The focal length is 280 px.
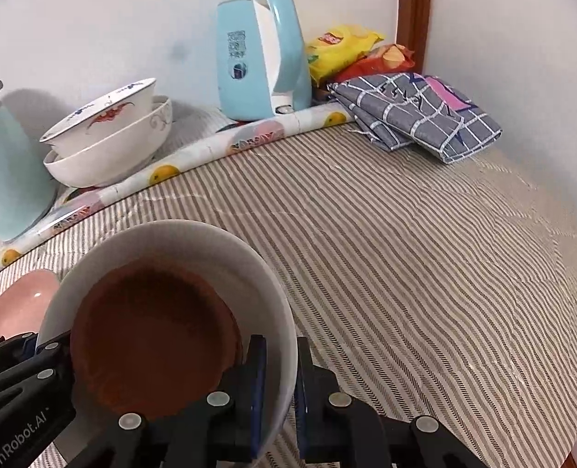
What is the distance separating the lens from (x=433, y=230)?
26.7 centimetres

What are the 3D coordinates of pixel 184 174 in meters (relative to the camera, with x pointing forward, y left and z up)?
(0.333, 0.128, 0.076)

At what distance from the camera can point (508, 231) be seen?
0.883 feet

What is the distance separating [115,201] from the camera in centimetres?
30.2

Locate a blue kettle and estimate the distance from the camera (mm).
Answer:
(261, 50), 323 mm

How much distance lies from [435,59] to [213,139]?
1.959ft

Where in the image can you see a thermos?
(3,174)

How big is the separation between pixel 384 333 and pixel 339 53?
45.9 centimetres

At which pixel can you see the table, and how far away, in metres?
[435,253], 0.248 metres

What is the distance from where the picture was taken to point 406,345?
18.9cm

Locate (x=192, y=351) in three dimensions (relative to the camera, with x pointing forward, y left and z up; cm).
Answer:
(10.9, 4.1, -4.9)

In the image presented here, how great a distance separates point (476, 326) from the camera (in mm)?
194

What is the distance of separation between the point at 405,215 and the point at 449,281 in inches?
3.30

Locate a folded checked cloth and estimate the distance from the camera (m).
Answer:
(421, 115), 0.350 m

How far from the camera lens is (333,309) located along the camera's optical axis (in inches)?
8.35

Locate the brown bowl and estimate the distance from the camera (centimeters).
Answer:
(153, 331), 11.1 centimeters

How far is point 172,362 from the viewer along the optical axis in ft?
0.347

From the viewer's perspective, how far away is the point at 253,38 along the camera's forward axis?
0.314m

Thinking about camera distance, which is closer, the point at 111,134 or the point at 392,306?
the point at 392,306

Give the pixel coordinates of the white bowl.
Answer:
(190, 244)

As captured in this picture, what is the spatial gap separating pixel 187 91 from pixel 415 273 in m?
0.456

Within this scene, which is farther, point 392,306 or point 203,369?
point 392,306
